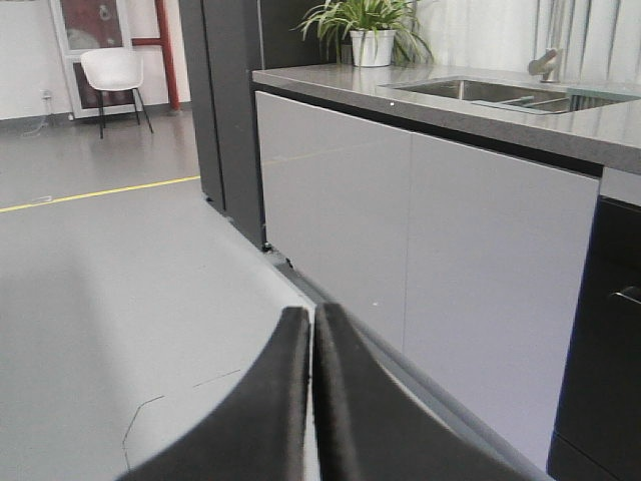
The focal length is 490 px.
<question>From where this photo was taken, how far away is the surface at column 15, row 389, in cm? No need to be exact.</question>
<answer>145</answer>
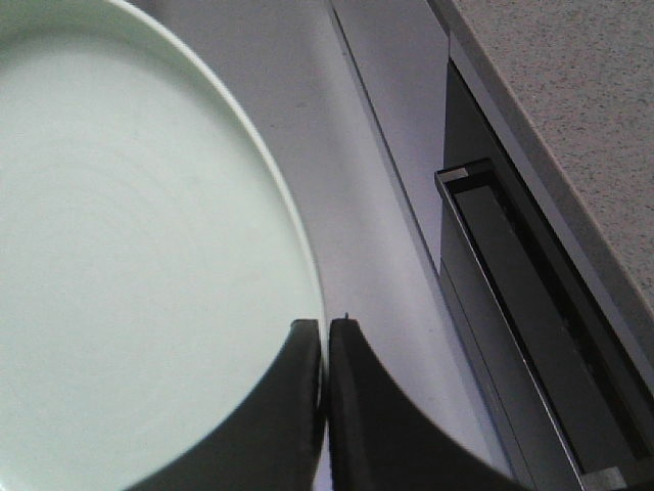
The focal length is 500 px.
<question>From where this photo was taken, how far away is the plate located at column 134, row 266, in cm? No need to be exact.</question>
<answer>16</answer>
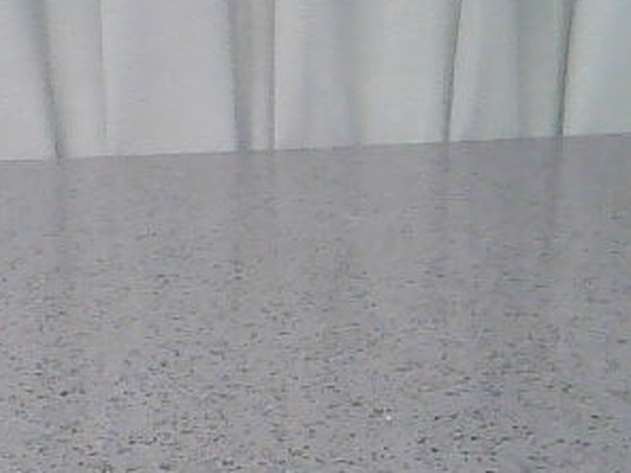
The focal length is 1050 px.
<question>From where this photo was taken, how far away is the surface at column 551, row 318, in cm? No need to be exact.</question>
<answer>47</answer>
